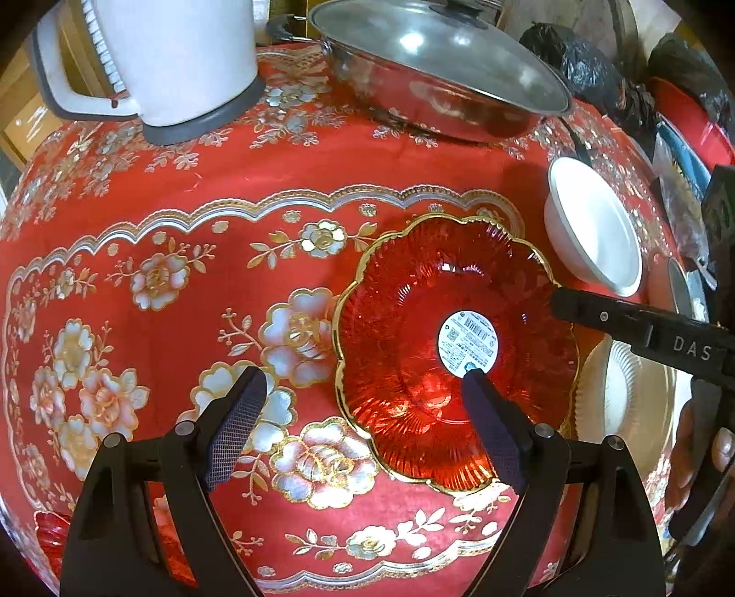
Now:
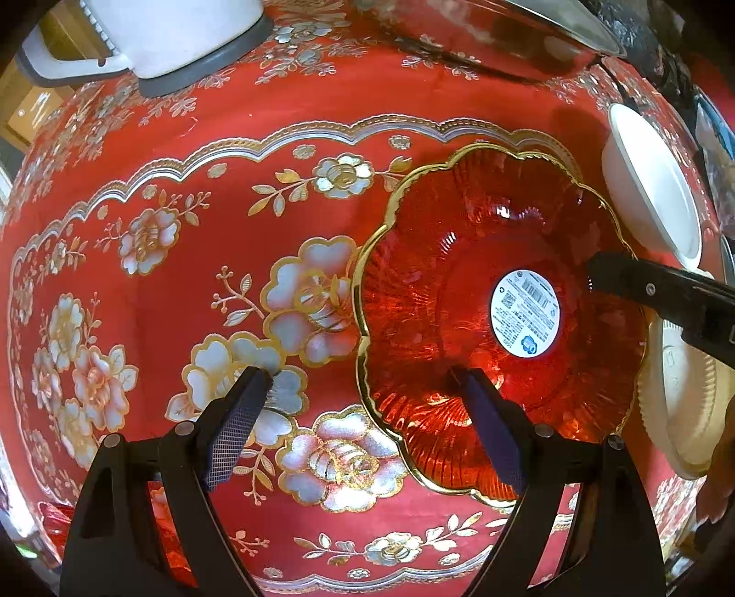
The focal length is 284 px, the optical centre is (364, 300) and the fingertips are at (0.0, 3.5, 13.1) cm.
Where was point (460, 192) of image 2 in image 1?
[414, 252]
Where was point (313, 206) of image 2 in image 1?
[299, 263]
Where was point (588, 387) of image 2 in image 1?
[527, 403]
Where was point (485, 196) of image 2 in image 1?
[435, 254]
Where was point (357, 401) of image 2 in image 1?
[334, 413]
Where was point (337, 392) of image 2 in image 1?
[319, 407]
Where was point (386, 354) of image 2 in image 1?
[357, 375]
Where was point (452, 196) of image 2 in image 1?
[407, 256]
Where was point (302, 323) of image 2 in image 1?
[291, 354]
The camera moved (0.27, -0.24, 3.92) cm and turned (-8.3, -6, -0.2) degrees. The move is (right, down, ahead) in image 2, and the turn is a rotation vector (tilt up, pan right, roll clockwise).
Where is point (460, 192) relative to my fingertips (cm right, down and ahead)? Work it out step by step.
Same point in image 1: (414, 252)
Lens distortion: too large to triangulate
Depth by eye ≈ 11.3 cm
Right of the camera ≈ 4.2 cm
Down from the camera ≈ -4.8 cm
From the fingertips = (right, down, depth) - fingertips = (4.2, -4.8, 11.3) - (0.0, 3.5, 13.1) = (4.2, -8.3, -1.8) cm
Between the fingers? no
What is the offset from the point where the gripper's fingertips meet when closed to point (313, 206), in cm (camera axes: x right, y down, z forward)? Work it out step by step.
Same point in image 1: (299, 263)
Lens distortion: too large to triangulate
Depth by eye ≈ 12.8 cm
Right of the camera ≈ -2.4 cm
Down from the camera ≈ -4.5 cm
From the fingertips = (right, down, depth) - fingertips = (-2.4, -4.5, 12.8) - (0.0, 3.5, 13.1) = (-2.4, -8.0, -0.3) cm
Between the fingers? no
